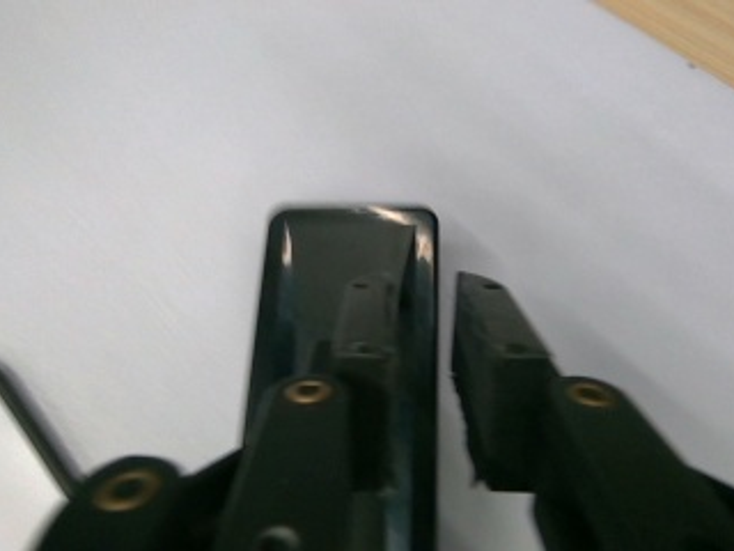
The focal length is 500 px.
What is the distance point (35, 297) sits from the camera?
0.17m

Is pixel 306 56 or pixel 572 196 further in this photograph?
pixel 306 56

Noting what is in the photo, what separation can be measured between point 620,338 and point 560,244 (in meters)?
0.03

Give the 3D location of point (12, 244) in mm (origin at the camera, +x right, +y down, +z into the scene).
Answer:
(-128, -11, 180)

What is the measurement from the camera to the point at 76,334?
0.17 m

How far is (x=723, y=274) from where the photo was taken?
15.0 cm

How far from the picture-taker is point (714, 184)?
0.16 metres

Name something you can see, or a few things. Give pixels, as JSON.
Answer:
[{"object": "black eraser", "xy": [345, 276]}]

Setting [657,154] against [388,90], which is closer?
[657,154]

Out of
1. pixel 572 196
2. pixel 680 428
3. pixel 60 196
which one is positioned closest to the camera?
pixel 680 428

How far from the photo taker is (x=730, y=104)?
0.553 feet

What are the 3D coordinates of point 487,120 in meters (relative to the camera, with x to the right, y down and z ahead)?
(0.043, -0.055, 0.176)

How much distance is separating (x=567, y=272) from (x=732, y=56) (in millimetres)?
103

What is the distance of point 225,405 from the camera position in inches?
6.00

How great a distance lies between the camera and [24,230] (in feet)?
0.60

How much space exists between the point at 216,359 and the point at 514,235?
103 mm

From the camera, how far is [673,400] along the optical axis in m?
0.14

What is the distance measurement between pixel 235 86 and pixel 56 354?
0.380 ft
